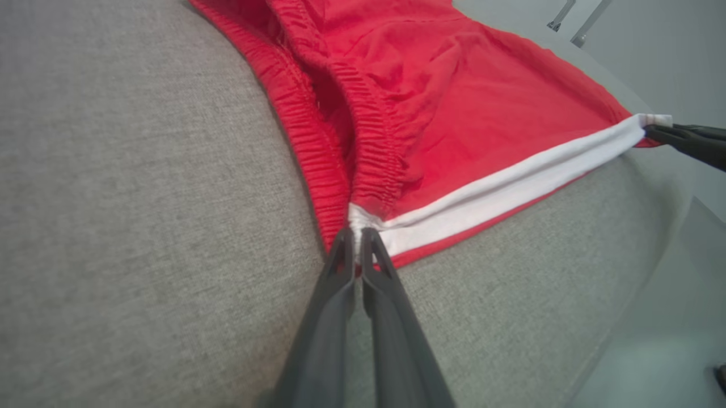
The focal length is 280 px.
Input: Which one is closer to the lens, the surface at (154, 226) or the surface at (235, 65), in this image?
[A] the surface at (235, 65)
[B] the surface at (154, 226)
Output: B
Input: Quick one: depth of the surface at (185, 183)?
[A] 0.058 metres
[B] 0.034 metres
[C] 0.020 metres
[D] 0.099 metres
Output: D
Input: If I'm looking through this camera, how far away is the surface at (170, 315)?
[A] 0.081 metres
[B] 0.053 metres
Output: A
